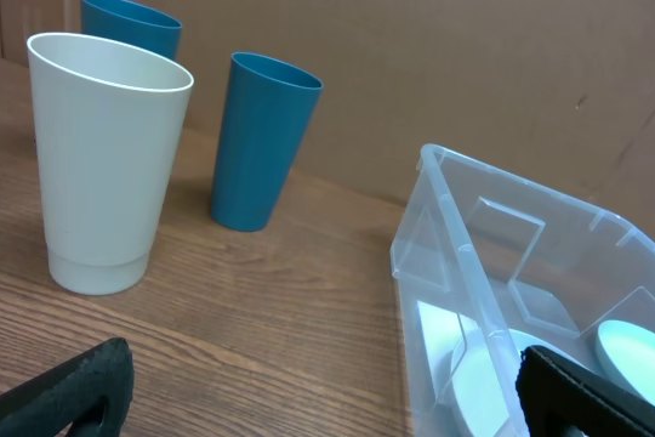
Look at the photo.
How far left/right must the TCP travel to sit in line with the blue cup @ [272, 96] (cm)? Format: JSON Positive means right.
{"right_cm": -4.9}
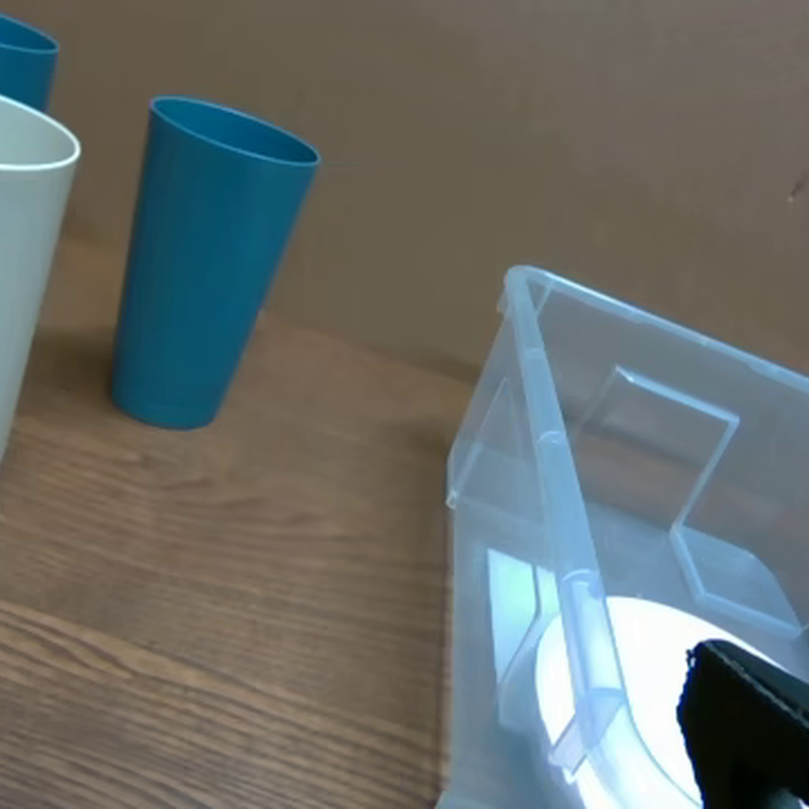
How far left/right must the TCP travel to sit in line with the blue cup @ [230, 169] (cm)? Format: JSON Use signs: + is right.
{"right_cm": -4.7}
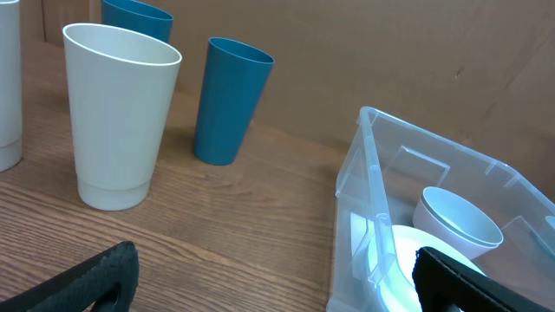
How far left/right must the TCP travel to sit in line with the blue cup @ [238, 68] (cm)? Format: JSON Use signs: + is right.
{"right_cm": -4.9}
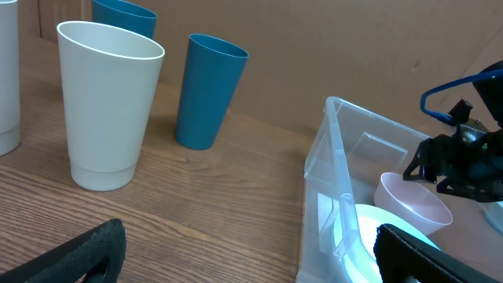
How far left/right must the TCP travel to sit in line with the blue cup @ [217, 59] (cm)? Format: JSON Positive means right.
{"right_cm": -4.7}
